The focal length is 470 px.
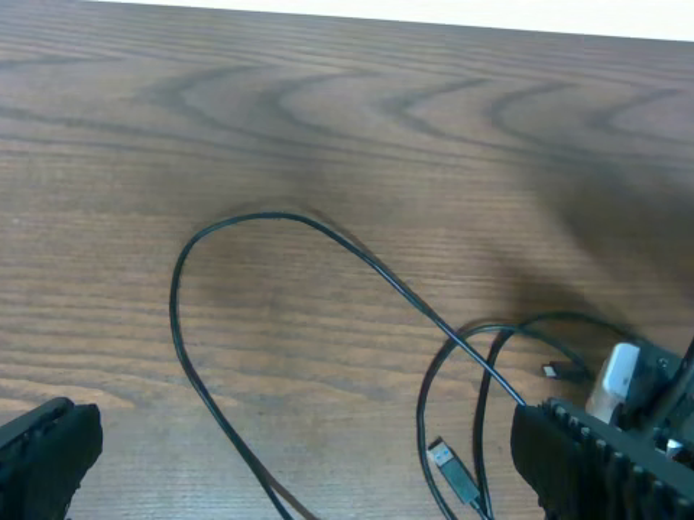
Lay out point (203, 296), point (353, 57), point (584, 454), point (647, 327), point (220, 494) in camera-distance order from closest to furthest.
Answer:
point (584, 454)
point (220, 494)
point (203, 296)
point (647, 327)
point (353, 57)

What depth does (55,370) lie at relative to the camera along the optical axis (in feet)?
0.994

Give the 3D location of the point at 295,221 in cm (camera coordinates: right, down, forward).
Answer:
(-4.1, -3.0, 37.1)

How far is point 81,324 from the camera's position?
31.5cm

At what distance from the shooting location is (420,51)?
450 millimetres

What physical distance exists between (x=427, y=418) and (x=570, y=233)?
20.4cm

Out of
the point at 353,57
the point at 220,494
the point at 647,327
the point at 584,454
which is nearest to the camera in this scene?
the point at 584,454

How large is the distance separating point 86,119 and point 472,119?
0.333 m

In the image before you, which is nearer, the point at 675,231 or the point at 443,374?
the point at 443,374

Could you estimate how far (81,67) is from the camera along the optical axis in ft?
1.246

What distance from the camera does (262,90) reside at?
1.327 ft

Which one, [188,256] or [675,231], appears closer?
[188,256]

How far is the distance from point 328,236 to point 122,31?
0.261 metres

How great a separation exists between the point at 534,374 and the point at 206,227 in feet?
0.900

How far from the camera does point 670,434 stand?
221mm

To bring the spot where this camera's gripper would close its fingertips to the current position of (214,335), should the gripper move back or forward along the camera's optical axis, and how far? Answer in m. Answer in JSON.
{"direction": "forward", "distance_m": 0.236}

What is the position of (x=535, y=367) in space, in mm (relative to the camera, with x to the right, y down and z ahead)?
(143, 82, 369)

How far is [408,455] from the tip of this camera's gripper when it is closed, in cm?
26.2

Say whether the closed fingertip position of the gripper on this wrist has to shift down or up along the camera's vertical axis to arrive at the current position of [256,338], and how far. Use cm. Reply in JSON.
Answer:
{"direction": "down", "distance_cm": 2.3}

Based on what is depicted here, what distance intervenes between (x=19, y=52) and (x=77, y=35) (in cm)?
4.9

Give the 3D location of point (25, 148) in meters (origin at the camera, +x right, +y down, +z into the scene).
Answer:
(-0.253, -0.088, 0.348)

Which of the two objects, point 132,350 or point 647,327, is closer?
point 132,350

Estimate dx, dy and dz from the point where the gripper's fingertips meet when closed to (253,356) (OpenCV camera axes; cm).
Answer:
(-5.8, 3.5, 23.7)

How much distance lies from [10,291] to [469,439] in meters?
0.343

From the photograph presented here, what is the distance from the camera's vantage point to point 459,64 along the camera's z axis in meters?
0.453

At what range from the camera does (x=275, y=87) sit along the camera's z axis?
16.06 inches

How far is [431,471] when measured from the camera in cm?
33.0
